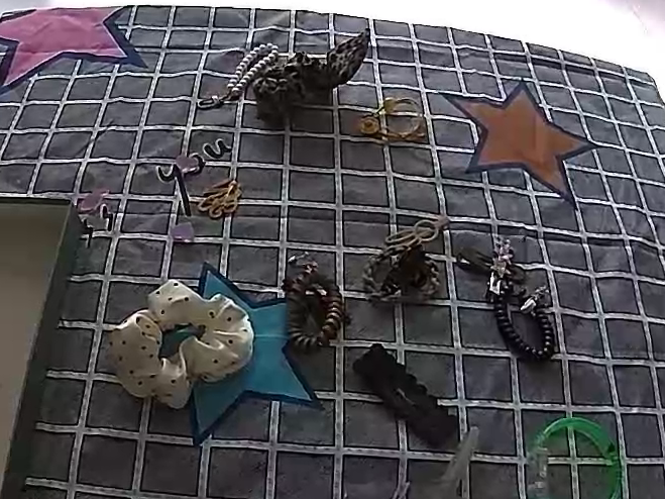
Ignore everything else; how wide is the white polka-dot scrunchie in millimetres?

Around 68 mm

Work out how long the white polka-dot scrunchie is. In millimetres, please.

Around 98 mm

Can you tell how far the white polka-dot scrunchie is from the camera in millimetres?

Around 414 mm

